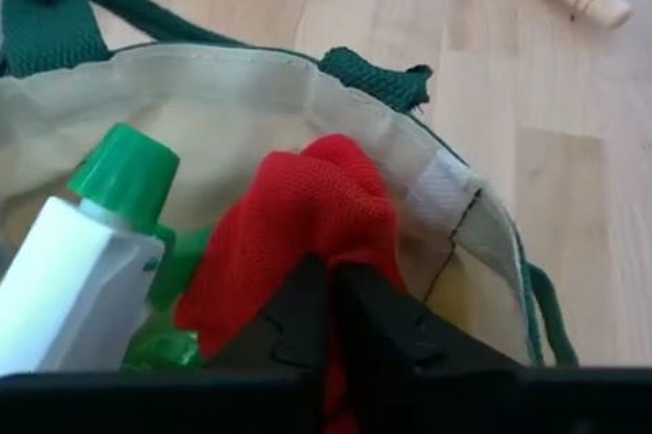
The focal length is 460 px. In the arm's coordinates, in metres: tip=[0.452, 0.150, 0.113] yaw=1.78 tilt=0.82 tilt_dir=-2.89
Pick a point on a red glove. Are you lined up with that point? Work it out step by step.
Red glove: pixel (299, 237)
Spot straight below the gripper: (323, 270)
Gap right in the image: about -0.005 m
Gap up in the image: about 0.003 m
Image right, in the arm's axes = (cos(yaw), sin(yaw)) = (cos(1.78), sin(1.78)) = (-0.208, 0.978)
Image up, in the arm's axes = (-sin(yaw), cos(yaw)) = (-0.978, -0.208)
Move = gap right * image right + gap up * image up = -0.005 * (-0.208, 0.978) + 0.003 * (-0.978, -0.208) = (-0.002, -0.006) m
Goal = tip + move = (0.452, 0.150) + (-0.002, -0.006) = (0.450, 0.144) m
Distance to move = sqrt((-0.002)^2 + (-0.006)^2) = 0.006 m
Lined up (within 0.02 m)? 0.006 < 0.02, so yes
